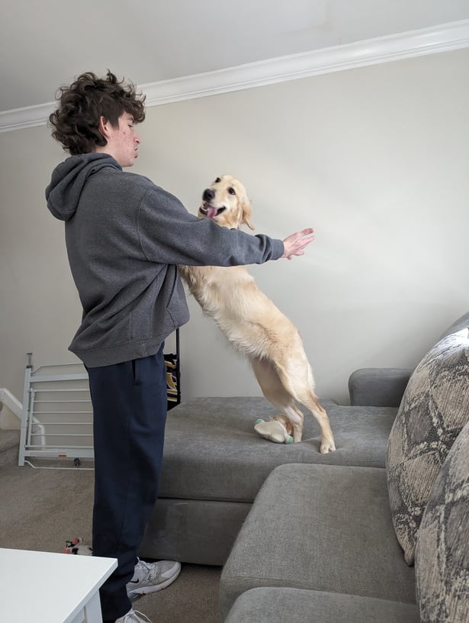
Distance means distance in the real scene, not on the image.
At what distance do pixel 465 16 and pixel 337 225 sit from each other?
124 centimetres

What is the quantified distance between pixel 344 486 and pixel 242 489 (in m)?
0.49

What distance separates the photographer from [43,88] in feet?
9.64

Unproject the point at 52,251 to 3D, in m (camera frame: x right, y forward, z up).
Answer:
(-1.32, 3.29, 0.43)

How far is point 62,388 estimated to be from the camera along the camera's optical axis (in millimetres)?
3291

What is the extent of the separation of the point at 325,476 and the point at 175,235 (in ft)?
2.77

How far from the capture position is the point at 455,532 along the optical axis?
65 cm

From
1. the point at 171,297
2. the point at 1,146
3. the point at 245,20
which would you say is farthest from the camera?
the point at 1,146

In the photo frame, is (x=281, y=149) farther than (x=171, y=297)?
Yes

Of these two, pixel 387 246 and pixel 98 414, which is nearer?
pixel 98 414

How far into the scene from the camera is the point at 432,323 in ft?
8.57

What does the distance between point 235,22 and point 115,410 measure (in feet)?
6.75

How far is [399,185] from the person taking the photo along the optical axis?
2615 mm

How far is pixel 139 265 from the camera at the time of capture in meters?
1.31

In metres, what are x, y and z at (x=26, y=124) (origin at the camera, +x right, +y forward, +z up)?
(-1.50, 3.26, 1.34)

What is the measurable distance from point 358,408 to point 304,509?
1127 millimetres

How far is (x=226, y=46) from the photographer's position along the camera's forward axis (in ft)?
8.37

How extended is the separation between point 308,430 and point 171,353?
1182 millimetres

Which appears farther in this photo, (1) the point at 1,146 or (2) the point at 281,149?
(1) the point at 1,146

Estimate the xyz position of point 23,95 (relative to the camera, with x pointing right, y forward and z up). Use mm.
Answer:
(-1399, 3008, 1426)

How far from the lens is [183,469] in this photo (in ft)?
5.70

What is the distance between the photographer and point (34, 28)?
2.28 metres

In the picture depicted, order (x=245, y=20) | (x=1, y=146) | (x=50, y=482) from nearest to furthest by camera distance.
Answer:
(x=245, y=20) → (x=50, y=482) → (x=1, y=146)
